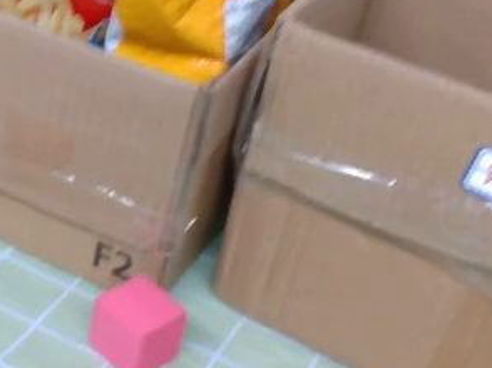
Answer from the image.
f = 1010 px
**Looking at the picture, what's the actual width of the pink block @ column 138, row 323? [inches] Just the number.**
2.0

